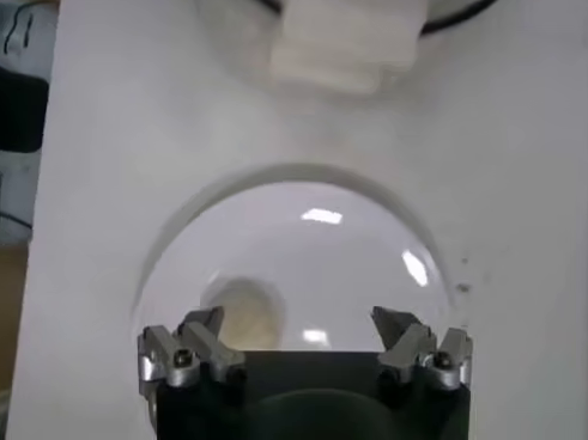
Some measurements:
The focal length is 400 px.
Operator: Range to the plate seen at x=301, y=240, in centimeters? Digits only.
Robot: 39.8
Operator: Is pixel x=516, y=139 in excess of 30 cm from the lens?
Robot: yes
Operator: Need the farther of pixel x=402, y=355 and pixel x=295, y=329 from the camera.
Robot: pixel x=295, y=329
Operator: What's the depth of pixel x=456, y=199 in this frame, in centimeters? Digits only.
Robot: 43.5
